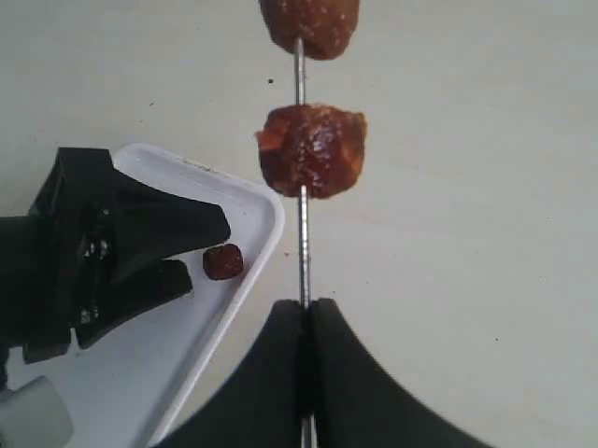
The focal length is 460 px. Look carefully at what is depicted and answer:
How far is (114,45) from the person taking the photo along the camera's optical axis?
0.508 metres

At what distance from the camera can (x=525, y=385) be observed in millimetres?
215

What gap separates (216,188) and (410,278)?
162mm

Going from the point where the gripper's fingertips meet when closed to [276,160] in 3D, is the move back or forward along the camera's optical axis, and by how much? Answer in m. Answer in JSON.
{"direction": "back", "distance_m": 0.018}

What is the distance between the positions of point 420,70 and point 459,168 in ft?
0.290

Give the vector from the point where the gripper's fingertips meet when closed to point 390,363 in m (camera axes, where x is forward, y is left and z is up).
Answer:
(0.122, -0.047, -0.049)

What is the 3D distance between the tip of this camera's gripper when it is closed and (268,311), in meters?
0.168

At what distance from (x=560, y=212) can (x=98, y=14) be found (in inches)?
21.21

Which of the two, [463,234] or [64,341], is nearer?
[64,341]

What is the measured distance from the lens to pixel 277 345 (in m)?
0.092

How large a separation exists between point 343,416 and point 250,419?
14mm

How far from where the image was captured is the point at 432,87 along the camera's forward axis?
317 millimetres

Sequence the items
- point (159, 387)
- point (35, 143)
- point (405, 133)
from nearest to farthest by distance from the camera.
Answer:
point (159, 387) → point (405, 133) → point (35, 143)

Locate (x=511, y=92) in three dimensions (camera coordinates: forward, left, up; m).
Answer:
(0.291, -0.134, 0.071)

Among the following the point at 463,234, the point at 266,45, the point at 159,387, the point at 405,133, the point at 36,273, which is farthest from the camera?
the point at 266,45

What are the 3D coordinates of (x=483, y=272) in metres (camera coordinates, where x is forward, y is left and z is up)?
(0.246, -0.099, -0.035)

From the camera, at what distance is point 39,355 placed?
203 mm

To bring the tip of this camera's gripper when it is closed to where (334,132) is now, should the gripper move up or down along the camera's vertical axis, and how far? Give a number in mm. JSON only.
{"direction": "up", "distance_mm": 50}

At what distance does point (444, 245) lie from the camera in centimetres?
26.1

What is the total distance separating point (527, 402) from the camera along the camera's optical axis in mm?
212

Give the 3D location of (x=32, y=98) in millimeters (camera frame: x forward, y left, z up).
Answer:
(521, 297, 120)

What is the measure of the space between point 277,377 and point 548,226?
0.213m

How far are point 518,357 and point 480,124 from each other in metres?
0.140

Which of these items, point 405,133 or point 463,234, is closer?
point 463,234

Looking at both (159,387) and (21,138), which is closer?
(159,387)

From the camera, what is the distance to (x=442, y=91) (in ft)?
1.021

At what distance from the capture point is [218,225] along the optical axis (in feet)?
0.820
